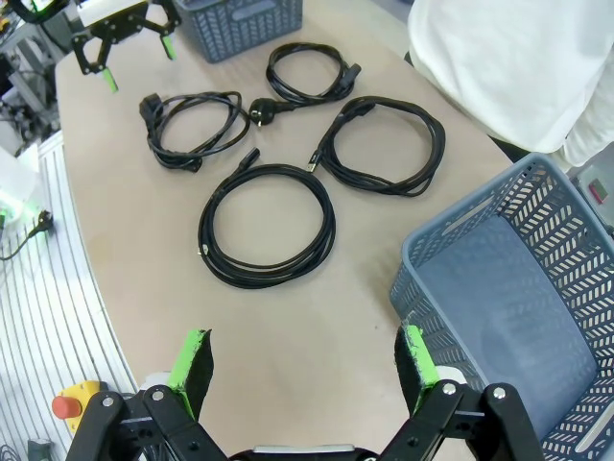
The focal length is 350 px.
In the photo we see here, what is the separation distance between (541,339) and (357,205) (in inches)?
11.57

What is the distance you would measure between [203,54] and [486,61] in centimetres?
47.0

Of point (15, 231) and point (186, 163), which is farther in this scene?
point (15, 231)

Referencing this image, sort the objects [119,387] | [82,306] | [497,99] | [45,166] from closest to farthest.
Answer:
[497,99]
[119,387]
[82,306]
[45,166]

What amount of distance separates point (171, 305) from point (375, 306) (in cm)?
24.0

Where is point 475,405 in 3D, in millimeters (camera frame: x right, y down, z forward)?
(49, 49, 86)

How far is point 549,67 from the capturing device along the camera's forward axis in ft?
1.11

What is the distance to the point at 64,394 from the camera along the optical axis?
0.41 metres

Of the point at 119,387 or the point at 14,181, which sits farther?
the point at 14,181

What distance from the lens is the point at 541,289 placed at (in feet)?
1.23

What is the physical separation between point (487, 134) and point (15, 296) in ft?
3.05

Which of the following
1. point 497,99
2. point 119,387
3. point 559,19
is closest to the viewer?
point 559,19

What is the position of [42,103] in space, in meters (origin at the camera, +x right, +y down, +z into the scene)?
(-1.499, -0.755, 1.434)

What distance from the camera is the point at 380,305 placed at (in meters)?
0.38

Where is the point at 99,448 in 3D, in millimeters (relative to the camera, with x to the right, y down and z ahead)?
(-52, 52, 64)

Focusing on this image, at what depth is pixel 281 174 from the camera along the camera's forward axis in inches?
17.58

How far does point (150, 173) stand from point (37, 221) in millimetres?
369

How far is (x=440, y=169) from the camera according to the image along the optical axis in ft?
1.49

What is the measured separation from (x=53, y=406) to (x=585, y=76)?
0.86 metres

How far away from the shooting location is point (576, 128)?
0.40 metres

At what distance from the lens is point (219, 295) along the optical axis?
1.289ft

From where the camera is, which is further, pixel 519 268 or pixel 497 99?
pixel 497 99

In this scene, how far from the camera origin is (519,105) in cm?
41.4
